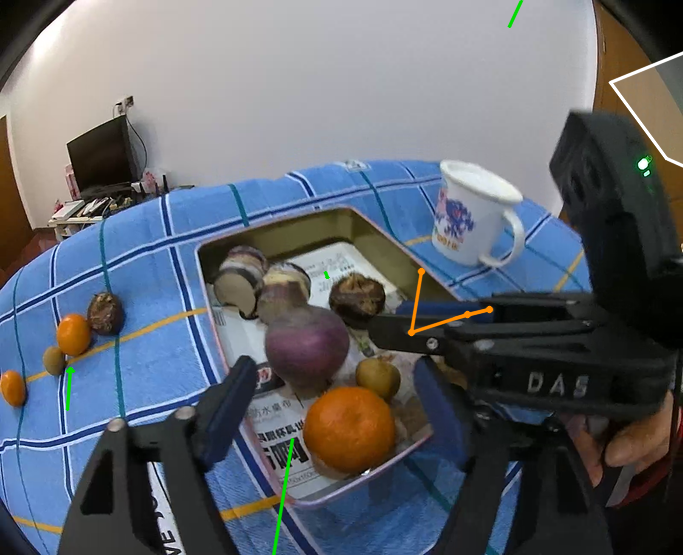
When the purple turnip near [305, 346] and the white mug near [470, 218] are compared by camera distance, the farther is the white mug.
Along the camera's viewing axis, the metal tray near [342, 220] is twenty-six centimetres out.
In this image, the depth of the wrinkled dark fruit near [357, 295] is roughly nineteen centimetres.
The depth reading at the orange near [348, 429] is eleven centimetres.
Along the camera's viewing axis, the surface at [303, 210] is twenty-six centimetres out.
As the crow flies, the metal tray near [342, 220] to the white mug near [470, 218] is thirteen centimetres.
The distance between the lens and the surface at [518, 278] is twenty-six centimetres.
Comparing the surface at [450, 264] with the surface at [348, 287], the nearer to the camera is the surface at [348, 287].
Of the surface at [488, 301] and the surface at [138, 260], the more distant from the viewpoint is the surface at [138, 260].
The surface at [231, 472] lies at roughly twelve centimetres from the camera.
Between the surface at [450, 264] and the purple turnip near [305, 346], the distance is twenty-one centimetres.
